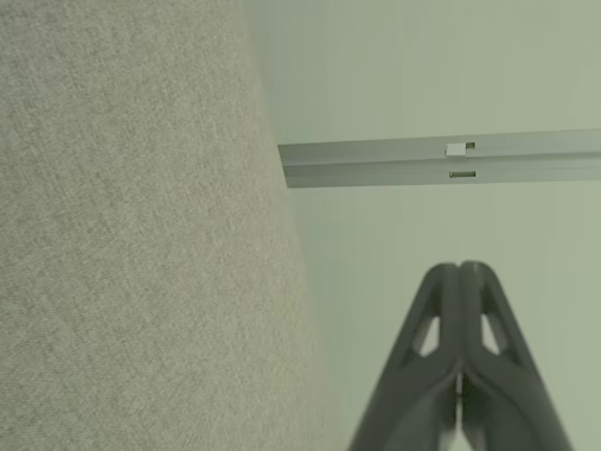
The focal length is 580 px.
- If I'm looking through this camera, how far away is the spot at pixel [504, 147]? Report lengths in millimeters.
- About 657 mm
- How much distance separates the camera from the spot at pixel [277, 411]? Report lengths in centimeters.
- About 37.6 cm
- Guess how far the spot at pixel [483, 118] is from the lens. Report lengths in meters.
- About 0.649 m
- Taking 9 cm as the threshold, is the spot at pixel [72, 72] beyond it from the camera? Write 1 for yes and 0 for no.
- 1
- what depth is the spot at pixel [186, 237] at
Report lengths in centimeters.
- About 28.4 cm
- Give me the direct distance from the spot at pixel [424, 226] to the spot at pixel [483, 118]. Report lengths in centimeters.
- About 16.3 cm
